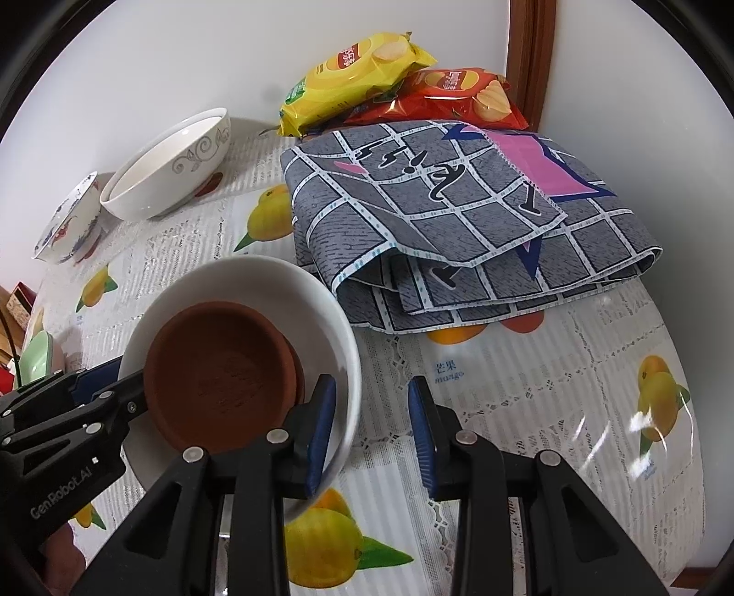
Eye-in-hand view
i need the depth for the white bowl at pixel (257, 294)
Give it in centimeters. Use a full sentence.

The distance from the camera to the white bowl at pixel (257, 294) comes out to 12.5 cm.

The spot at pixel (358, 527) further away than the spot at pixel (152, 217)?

no

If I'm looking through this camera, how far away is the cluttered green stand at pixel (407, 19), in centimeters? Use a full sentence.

I don't see any cluttered green stand in this image.

